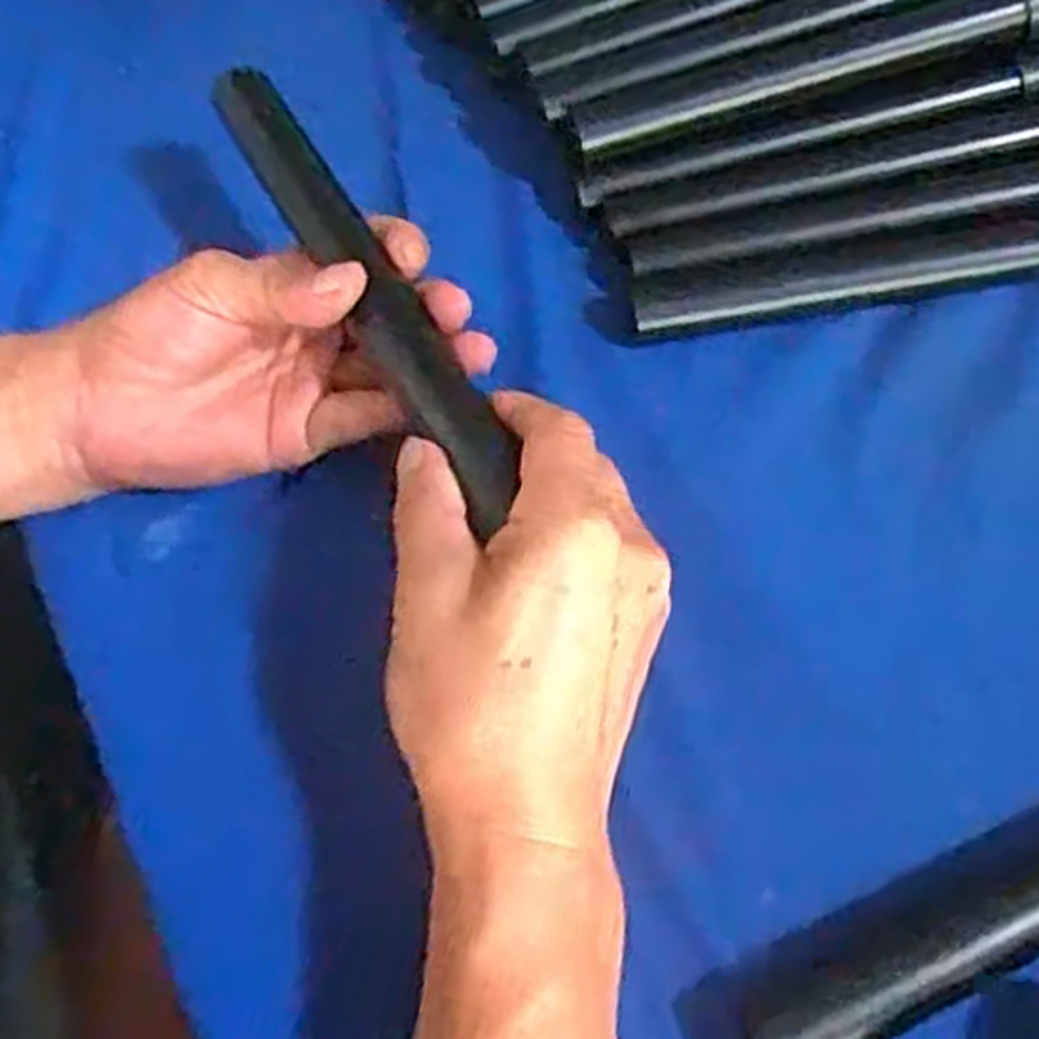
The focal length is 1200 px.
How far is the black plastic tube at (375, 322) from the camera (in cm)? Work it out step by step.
Edge pixels: (233, 69), (510, 512)
Real span ≈ 18.8 cm
Span in the image = sqrt((510 - 233)^2 + (512 - 69)^2) = 522 px
Depth = focal length * real span / span in the image = 1200 * 18.8 / 522 = 43.2 cm
